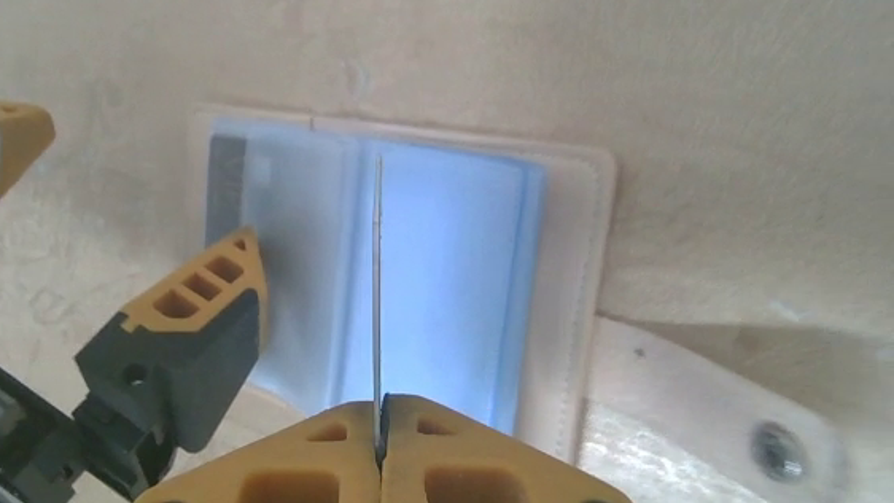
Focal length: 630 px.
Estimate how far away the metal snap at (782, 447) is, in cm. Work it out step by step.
Physical size ≈ 1.0 cm
Endpoints: (759, 466), (796, 438)
Apparent size = √((796 - 759)² + (466 - 438)²) = 46 px
Depth = focal length × physical size / apparent size = 630 × 1.0 / 46 = 13.7 cm
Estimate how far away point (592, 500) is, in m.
0.06
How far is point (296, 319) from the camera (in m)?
0.22
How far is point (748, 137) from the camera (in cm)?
13.5
